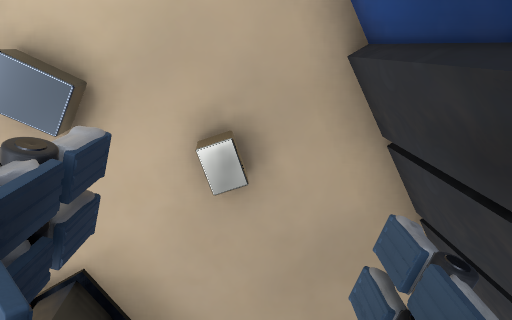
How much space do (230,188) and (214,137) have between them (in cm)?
4.5

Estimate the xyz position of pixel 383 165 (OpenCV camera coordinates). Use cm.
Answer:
(11.9, 0.5, 31.5)

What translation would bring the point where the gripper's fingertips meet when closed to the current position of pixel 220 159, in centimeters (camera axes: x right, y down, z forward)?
(-2.2, -2.8, 12.5)

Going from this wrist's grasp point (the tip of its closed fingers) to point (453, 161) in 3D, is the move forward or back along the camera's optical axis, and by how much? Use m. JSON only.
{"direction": "forward", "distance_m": 0.052}

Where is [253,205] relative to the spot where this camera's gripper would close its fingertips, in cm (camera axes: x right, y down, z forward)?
(0.4, 1.5, 16.9)

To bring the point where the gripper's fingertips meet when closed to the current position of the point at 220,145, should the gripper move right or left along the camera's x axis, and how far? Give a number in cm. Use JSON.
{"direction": "left", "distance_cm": 2.2}

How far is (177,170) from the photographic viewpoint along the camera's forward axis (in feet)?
0.981

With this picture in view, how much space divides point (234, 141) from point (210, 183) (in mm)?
40

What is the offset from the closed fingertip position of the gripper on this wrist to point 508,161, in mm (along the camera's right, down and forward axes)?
(118, -27, 1)

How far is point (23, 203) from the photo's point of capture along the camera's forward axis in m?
0.085

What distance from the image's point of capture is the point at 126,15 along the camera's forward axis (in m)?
0.256

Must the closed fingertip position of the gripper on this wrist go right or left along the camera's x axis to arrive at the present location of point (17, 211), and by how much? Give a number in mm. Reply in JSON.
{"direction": "left", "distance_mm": 54}

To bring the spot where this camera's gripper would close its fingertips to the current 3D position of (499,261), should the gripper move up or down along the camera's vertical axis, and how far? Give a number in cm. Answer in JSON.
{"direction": "down", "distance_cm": 3.7}

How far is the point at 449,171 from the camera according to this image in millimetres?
211

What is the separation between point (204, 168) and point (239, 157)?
3.0 centimetres

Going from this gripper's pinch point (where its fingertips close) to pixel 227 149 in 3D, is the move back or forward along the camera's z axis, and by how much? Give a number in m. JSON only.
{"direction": "forward", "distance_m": 0.122}

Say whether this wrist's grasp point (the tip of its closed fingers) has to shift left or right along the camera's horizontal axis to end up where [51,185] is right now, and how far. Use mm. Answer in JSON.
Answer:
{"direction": "left", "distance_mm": 52}

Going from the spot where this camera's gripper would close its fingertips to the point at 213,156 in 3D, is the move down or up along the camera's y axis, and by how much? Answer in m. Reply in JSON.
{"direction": "up", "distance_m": 0.030}

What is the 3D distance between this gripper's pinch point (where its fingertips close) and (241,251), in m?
0.195

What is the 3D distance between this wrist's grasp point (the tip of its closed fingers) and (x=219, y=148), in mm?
129
